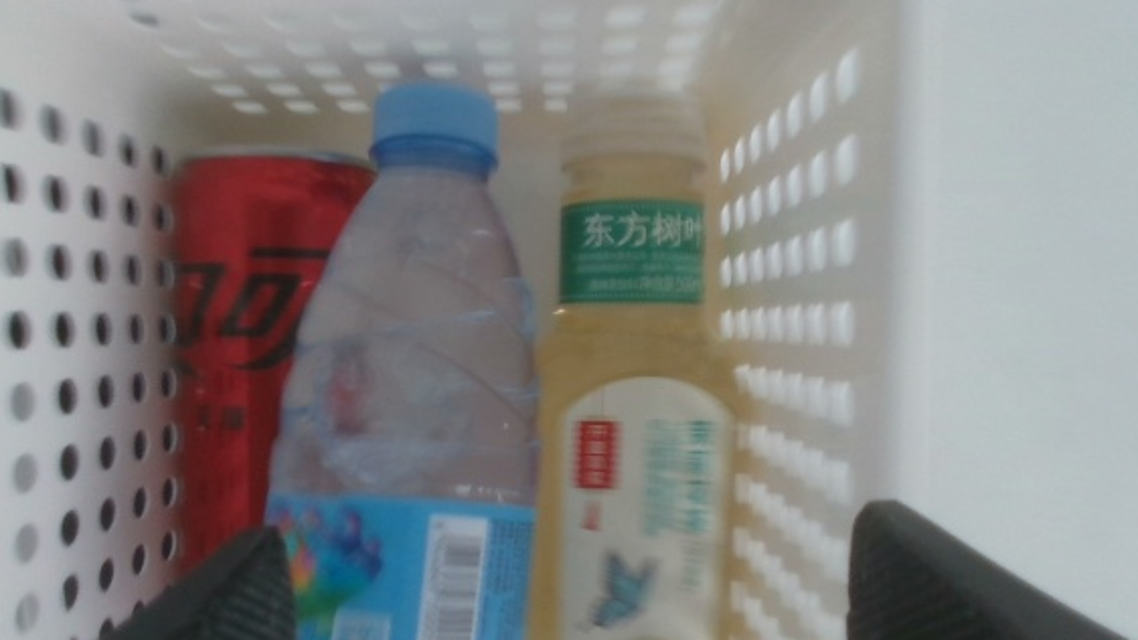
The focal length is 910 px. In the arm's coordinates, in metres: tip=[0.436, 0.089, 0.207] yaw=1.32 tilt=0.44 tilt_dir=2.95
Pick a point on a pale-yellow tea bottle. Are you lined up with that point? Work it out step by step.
Pale-yellow tea bottle: pixel (640, 432)
Spot straight below the gripper: (588, 495)
Error right in the image ≈ 0.014 m
Error up in the image ≈ 0.015 m
Image right, in the arm's axes = (cos(yaw), sin(yaw)) = (cos(1.32), sin(1.32)) = (0.248, 0.969)
Image up, in the arm's axes = (-sin(yaw), cos(yaw)) = (-0.969, 0.248)
Move = error right × image right + error up × image up = 0.014 × (0.248, 0.969) + 0.015 × (-0.969, 0.248) = (-0.011, 0.017) m
New position = tip + move = (0.436, 0.089) + (-0.011, 0.017) = (0.425, 0.106) m
Distance to move = √((-0.011)² + 0.017²) = 0.02025 m
Lined up (within 0.02 m)? 0.02025 ≥ 0.02, so no
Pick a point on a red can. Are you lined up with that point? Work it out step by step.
Red can: pixel (235, 351)
Spot straight below the gripper: (588, 495)
Error right in the image ≈ -0.091 m
Error up in the image ≈ 0.040 m
Image right, in the arm's axes = (cos(yaw), sin(yaw)) = (cos(1.32), sin(1.32)) = (0.248, 0.969)
Image up, in the arm's axes = (-sin(yaw), cos(yaw)) = (-0.969, 0.248)
Move = error right × image right + error up × image up = -0.091 × (0.248, 0.969) + 0.040 × (-0.969, 0.248) = (-0.061, -0.078) m
New position = tip + move = (0.436, 0.089) + (-0.061, -0.078) = (0.375, 0.011) m
Distance to move = √((-0.061)² + (-0.078)²) = 0.099 m
Lined up (within 0.02 m)? 0.099 ≥ 0.02, so no
